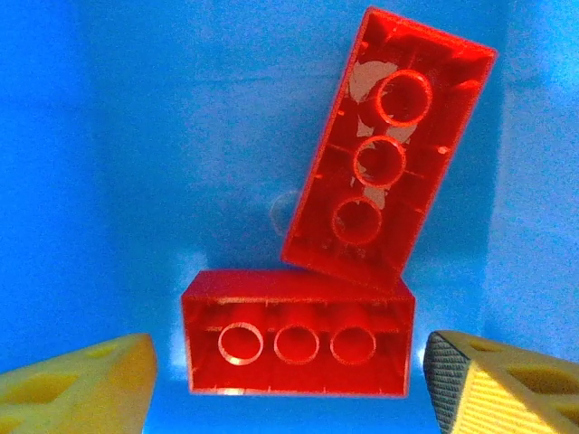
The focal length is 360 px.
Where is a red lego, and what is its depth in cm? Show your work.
Position in the image: (356, 327)
Edge pixels: (185, 331), (410, 334)
Apparent span = sqrt((410 - 185)^2 + (334 - 331)^2) = 225 px
Physical span: about 6.4 cm
Distance from the camera = focal length * physical span / apparent span = 360 * 6.4 / 225 = 10.2 cm
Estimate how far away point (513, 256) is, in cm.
11.8
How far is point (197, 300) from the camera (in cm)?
10.3
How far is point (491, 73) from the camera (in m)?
0.106
